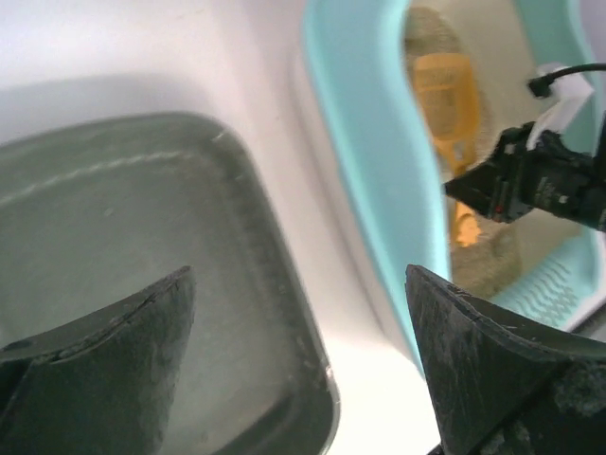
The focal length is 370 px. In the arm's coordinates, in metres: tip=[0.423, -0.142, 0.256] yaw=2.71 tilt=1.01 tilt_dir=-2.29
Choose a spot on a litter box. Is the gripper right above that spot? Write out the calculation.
Litter box: at (350, 75)
Going straight down, the gripper lands at: (204, 262)
Offset right in the image ~ 0.099 m
Offset up in the image ~ 0.157 m
Image right, in the arm's axes = (cos(yaw), sin(yaw)) = (cos(2.71), sin(2.71)) = (-0.908, 0.418)
Image up, in the arm's axes = (-sin(yaw), cos(yaw)) = (-0.418, -0.908)
Move = offset right * image right + offset up * image up = 0.099 * (-0.908, 0.418) + 0.157 * (-0.418, -0.908) = (-0.156, -0.101) m
Target = tip + move = (0.423, -0.142) + (-0.156, -0.101) = (0.267, -0.243) m
Distance to move = sqrt((-0.156)**2 + (-0.101)**2) = 0.186 m
Lined up (within 0.02 m)? 0.186 >= 0.02, so no
